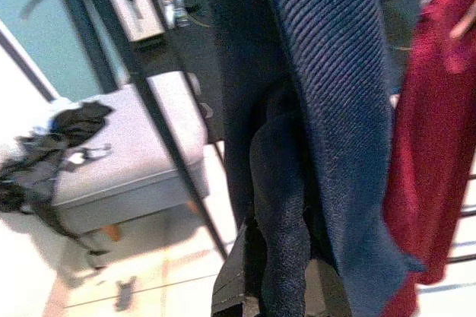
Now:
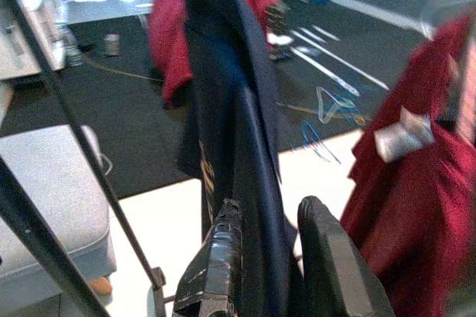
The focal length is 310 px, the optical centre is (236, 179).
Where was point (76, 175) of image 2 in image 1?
[181, 110]
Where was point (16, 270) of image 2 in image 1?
[137, 179]
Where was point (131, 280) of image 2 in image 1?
[223, 208]
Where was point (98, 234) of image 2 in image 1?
[195, 157]
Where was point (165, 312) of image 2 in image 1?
hidden
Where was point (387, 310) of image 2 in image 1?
on the gripper
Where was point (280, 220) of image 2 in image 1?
on the gripper
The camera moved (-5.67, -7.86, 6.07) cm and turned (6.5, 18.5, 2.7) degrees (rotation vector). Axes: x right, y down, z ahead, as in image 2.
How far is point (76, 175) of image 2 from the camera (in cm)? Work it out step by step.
In image 1: (181, 110)
Lens distortion: small
Corrected for the turn = (181, 110) rotated by (-6.5, -18.5, -2.7) degrees = (67, 146)
Disparity in y = 146 - 175 = -29 px
Pixels from centre = 146 - 179 = -33 px
Depth = (focal length * move down - pixels from centre * move ahead) / disparity = (310 * (-7.86) - (-33) * 6.07) / (-29) = (-2436.6 - (-200.31)) / (-29) = -2236.29 / (-29) = 77.1 cm
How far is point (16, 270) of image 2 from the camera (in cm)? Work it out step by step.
In image 1: (137, 179)
Lens distortion: small
Corrected for the turn = (137, 179) rotated by (-6.5, -18.5, -2.7) degrees = (9, 226)
Disparity in y = 226 - 270 = -44 px
Pixels from centre = 226 - 179 = 47 px
Depth = (focal length * move down - pixels from centre * move ahead) / disparity = (310 * (-7.86) - 47 * 6.07) / (-44) = (-2436.6 - 285.29) / (-44) = -2721.89 / (-44) = 61.9 cm
